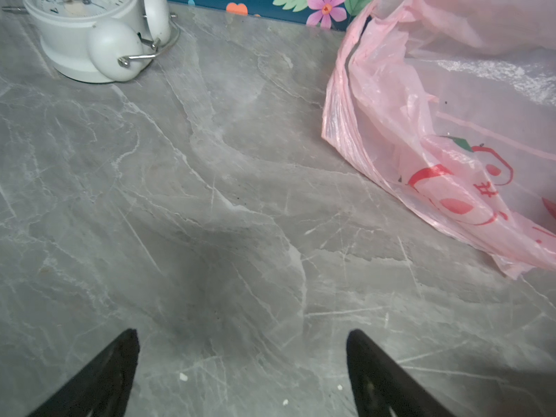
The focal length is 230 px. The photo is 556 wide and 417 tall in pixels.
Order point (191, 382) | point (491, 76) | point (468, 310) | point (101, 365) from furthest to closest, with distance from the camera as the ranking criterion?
point (491, 76) → point (468, 310) → point (191, 382) → point (101, 365)

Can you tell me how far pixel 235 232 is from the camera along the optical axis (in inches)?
7.70

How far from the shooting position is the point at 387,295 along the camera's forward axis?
20.4 centimetres

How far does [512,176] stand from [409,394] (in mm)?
325

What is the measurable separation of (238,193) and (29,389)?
0.621 feet

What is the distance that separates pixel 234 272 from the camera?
7.18 inches

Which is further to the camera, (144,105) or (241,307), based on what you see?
(144,105)

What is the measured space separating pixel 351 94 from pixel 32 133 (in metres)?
0.30

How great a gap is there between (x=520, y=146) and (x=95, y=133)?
469 mm

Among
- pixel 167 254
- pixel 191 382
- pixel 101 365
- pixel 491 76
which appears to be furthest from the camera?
pixel 491 76

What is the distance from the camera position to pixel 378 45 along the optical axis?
0.22 meters

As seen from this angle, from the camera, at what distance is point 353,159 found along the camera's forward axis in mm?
239

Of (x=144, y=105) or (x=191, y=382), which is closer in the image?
(x=191, y=382)

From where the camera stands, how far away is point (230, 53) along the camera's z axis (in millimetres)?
285

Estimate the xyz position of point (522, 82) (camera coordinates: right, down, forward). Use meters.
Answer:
(0.329, -0.161, 0.372)

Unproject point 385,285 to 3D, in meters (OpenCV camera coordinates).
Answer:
(0.087, 0.060, 0.207)

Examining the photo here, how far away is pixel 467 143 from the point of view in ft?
0.99

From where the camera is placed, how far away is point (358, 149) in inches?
9.09

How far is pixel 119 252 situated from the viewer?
167mm

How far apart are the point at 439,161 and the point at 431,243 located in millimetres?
73

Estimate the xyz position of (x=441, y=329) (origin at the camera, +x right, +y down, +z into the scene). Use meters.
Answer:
(0.126, 0.089, 0.202)

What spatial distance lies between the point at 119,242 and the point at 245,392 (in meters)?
0.14
